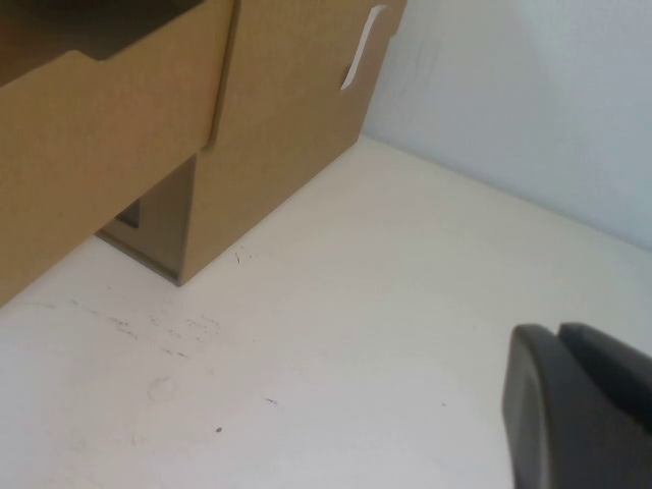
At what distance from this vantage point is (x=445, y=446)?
0.469 metres

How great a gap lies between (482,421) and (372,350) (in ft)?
0.339

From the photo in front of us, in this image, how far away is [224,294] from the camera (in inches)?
21.15

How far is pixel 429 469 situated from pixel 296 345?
0.140m

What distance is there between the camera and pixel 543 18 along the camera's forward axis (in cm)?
64.2

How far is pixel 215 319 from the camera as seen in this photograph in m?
0.513

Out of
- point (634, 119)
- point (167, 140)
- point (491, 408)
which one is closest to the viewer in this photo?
point (167, 140)

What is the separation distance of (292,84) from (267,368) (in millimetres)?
234

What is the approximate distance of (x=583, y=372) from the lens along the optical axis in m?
0.090

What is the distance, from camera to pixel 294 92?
0.524 m

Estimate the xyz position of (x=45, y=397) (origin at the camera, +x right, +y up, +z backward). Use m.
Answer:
(-0.187, -0.101, -0.427)

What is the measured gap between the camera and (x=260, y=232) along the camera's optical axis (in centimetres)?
61.0

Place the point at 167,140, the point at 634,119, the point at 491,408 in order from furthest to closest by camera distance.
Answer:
the point at 634,119 > the point at 491,408 > the point at 167,140

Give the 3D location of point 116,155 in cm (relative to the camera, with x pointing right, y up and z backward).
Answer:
(-11.3, 5.4, -34.9)

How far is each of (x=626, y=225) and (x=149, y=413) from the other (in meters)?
0.591

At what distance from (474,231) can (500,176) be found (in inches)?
4.28

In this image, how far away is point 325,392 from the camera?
18.95 inches

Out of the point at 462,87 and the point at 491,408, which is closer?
the point at 491,408

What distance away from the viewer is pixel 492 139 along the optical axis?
737mm

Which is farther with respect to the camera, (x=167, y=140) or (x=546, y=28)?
(x=546, y=28)

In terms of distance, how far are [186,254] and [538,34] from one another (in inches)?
17.09

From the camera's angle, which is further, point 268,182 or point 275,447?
point 268,182

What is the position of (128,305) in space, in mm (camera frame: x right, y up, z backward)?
(-154, -44, -505)
